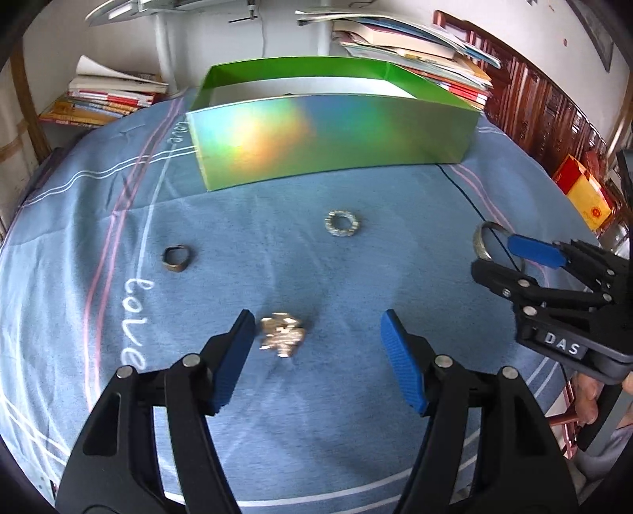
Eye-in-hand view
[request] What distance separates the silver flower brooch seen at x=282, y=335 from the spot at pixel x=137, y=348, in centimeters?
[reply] 9.1 cm
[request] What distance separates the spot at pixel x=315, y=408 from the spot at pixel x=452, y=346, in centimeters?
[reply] 8.6 cm
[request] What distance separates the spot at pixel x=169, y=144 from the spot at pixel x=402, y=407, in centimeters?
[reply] 33.9 cm
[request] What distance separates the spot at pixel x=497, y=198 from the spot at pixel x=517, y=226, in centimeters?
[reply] 4.0 cm
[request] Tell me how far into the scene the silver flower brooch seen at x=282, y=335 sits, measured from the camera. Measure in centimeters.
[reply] 11.9 cm
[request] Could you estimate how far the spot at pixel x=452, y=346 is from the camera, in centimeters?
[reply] 12.0 cm
